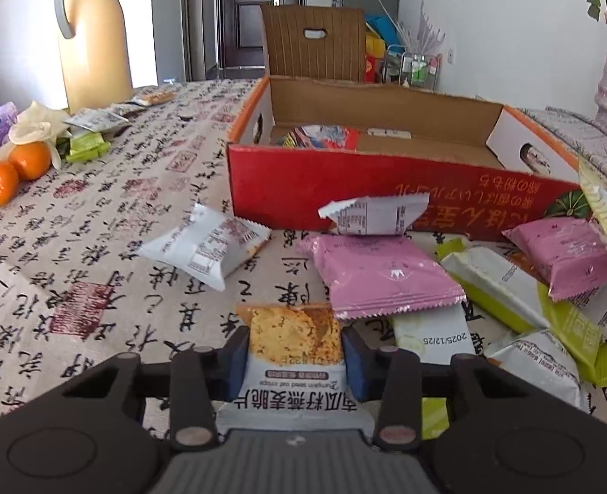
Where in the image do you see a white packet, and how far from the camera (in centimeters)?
(206,247), 20.8 centimeters

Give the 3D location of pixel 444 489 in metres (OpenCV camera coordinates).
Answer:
(0.023, 0.039, 0.043)

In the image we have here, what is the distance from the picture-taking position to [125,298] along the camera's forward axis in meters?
0.204

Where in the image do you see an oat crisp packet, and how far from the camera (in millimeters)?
(295, 352), 126 millimeters

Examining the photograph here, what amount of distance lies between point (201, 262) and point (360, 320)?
0.328 ft

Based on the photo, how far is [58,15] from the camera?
37.4cm

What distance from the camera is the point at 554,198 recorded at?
0.759 ft

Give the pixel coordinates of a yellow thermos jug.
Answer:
(91,36)

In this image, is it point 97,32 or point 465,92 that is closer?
point 97,32

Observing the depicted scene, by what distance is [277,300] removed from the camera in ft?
0.696

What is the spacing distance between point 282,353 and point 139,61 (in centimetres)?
289.1

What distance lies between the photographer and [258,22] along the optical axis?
3.889 meters

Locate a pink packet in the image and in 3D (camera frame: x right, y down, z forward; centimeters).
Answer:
(386, 275), at (4.3, 1.5, 17.8)

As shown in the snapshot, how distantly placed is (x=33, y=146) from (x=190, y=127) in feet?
0.700

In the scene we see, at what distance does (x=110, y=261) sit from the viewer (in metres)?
0.230

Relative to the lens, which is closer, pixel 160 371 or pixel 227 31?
pixel 160 371

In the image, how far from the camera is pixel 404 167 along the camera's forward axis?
0.733ft

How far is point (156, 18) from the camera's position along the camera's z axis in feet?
6.967

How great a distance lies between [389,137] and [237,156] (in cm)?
26.9

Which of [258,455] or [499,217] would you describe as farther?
[499,217]

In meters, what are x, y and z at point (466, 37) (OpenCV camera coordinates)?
(0.863, -1.106, 1.460)
